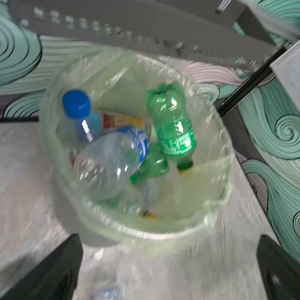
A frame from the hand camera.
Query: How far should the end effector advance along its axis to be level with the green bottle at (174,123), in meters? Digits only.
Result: 0.219
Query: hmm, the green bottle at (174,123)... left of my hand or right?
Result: right
